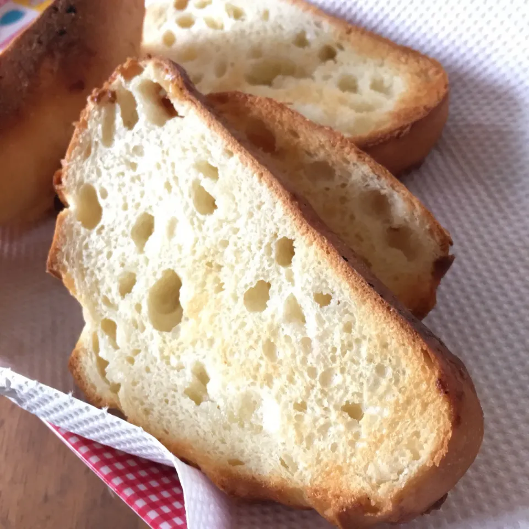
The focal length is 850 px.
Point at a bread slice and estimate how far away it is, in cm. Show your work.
Position in the image: (348, 196)
Endpoints: (229, 92), (439, 280)
Span in pixels = √((439 − 229)² + (280 − 92)²) = 282 px
Physical span ≈ 6.7 cm
Distance = focal length × physical span / span in pixels = 850 × 6.7 / 282 = 20.2 cm
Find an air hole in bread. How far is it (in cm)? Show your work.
Position in the image: (165, 302)
Endpoints: (162, 332), (169, 268)
Span in pixels = √((169 − 162)² + (332 − 268)²) = 64 px
Physical span ≈ 1.5 cm
Distance = focal length × physical span / span in pixels = 850 × 1.5 / 64 = 19.9 cm
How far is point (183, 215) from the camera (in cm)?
19.4
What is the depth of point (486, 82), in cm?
24.2
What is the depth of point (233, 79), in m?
0.247
